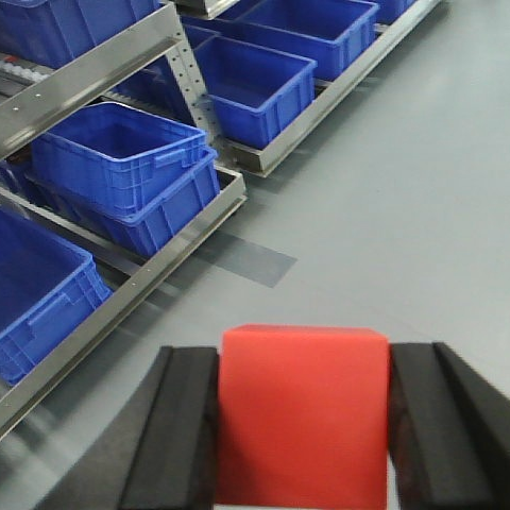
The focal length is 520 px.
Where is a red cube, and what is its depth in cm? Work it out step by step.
Position in the image: (303, 415)
Edges: (219, 414), (388, 419)
Size in the image = √((388 - 219)² + (419 - 414)²) = 169 px
Physical size ≈ 3.4 cm
Depth = focal length · physical size / size in the image = 520 · 3.4 / 169 = 10.5 cm
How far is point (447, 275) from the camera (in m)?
1.405
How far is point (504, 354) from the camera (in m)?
1.199
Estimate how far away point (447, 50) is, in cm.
226.6
